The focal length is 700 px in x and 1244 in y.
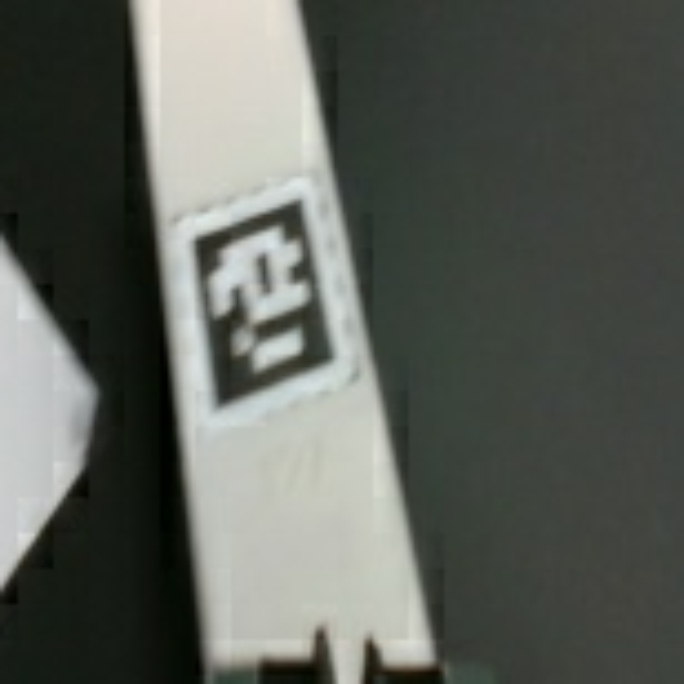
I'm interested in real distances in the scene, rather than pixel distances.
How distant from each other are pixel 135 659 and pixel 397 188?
8.0 centimetres

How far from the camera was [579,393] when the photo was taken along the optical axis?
0.476 ft

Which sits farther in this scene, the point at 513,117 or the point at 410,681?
the point at 513,117

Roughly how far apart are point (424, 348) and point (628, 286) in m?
0.045

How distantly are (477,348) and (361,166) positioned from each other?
0.036m

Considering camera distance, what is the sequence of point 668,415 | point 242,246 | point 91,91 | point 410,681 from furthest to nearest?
point 91,91, point 668,415, point 242,246, point 410,681

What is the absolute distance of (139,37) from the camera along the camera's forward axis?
5.17 inches

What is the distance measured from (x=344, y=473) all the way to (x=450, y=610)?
0.037 meters

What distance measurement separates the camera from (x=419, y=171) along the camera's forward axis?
163 mm

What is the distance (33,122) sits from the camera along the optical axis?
0.540 ft

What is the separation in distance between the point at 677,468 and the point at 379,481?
0.070m

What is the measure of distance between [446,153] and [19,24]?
10.8 centimetres

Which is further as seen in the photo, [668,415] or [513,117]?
[513,117]

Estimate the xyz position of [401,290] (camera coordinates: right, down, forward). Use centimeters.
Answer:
(1.3, -0.6, 15.2)

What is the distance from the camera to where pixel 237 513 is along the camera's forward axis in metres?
0.102

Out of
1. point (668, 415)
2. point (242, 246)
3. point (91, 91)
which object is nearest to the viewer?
point (242, 246)

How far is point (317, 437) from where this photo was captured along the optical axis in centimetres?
10.6

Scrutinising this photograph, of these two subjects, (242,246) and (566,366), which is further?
(566,366)

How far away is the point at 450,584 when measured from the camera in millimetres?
132

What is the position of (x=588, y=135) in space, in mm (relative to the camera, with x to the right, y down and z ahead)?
(57, -27, 167)

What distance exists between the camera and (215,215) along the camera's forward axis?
11.9 centimetres

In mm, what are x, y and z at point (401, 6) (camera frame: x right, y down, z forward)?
(15, -48, 180)

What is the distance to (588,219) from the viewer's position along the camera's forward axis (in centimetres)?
16.0
